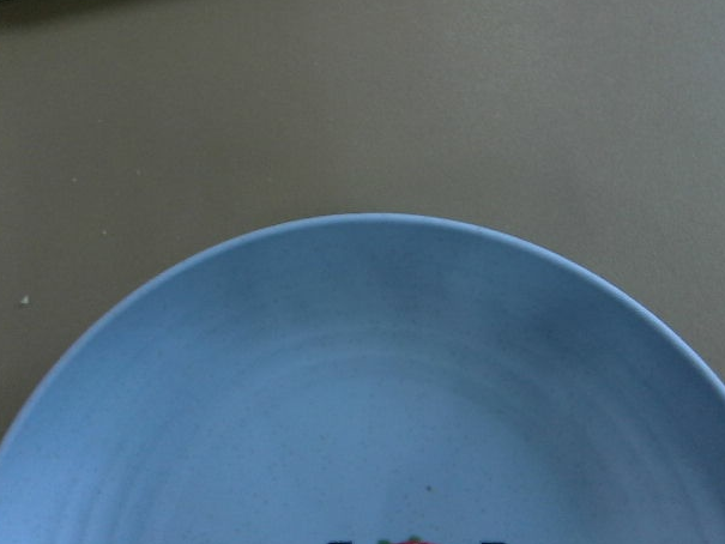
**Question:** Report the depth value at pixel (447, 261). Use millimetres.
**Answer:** 159mm.

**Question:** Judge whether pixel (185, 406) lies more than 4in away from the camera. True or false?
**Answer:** True.

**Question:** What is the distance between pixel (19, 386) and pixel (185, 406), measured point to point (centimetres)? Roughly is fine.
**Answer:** 6cm.

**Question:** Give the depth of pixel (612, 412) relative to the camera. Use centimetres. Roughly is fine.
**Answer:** 16cm.

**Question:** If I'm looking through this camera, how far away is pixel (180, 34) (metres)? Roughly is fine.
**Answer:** 0.21m.

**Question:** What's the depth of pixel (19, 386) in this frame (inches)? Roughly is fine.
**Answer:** 7in.

